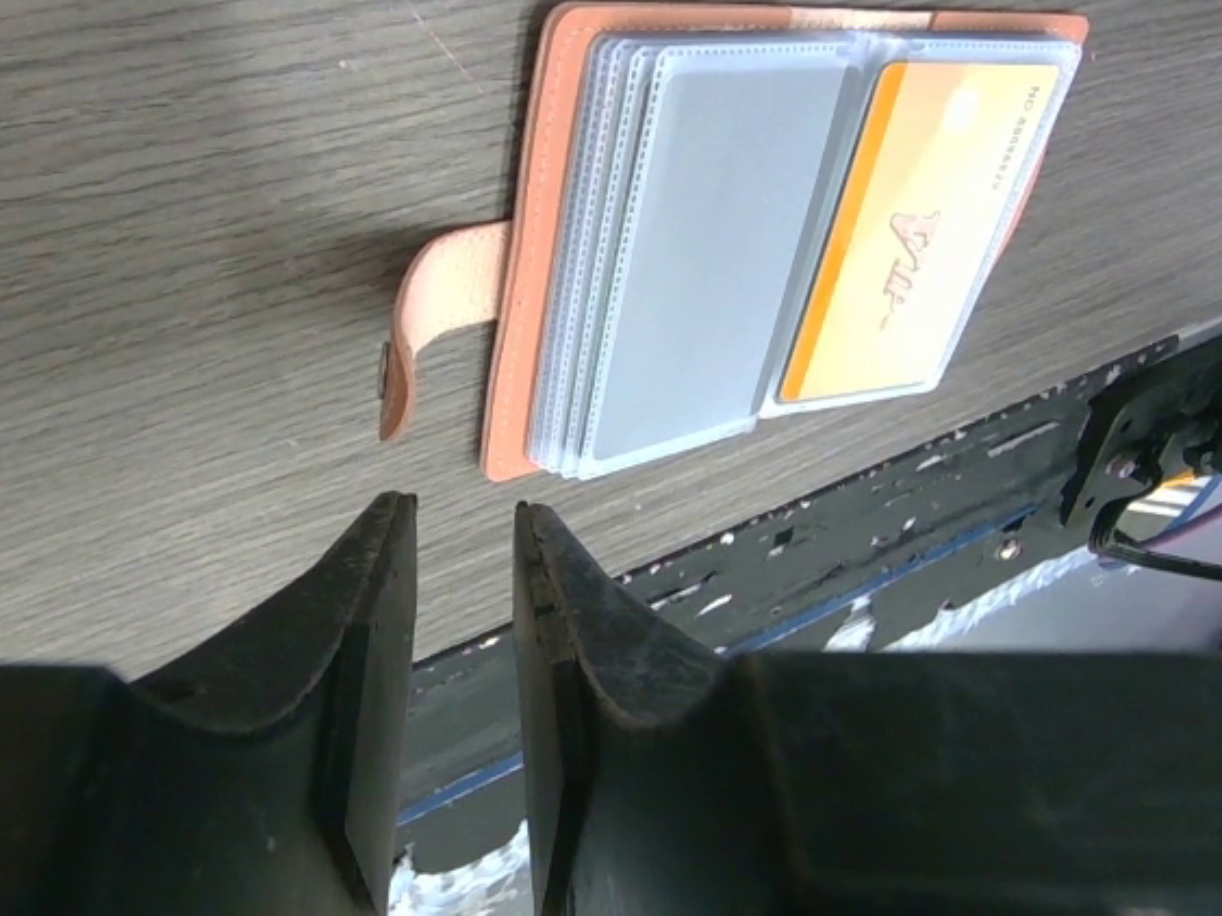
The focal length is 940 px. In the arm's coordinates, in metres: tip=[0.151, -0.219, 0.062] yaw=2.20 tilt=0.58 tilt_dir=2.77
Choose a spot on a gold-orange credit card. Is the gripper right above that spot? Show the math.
Gold-orange credit card: pixel (938, 176)
Where the gripper would land: (341, 371)
Offset right in the picture ≈ 0.144 m
Offset up in the picture ≈ 0.021 m
Picture right, in the arm's axes = (cos(yaw), sin(yaw)) = (cos(2.20), sin(2.20)) = (-0.589, 0.808)
Picture up, in the arm's axes = (-sin(yaw), cos(yaw)) = (-0.808, -0.589)
Move = offset right · picture right + offset up · picture up = 0.144 · (-0.589, 0.808) + 0.021 · (-0.808, -0.589) = (-0.102, 0.104) m
Goal = tip + move = (0.151, -0.219) + (-0.102, 0.104) = (0.049, -0.115) m
Distance to move = √((-0.102)² + 0.104²) = 0.146 m
Lined up (within 0.02 m)? 0.146 ≥ 0.02, so no
